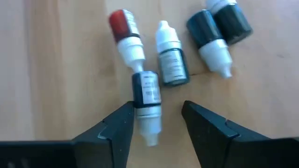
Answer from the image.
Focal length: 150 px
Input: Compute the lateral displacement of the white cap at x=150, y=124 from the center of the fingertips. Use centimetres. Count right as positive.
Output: -1.0
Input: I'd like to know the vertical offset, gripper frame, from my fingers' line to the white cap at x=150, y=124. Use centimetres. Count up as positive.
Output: -0.1
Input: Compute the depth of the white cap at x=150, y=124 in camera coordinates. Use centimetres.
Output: 9.4
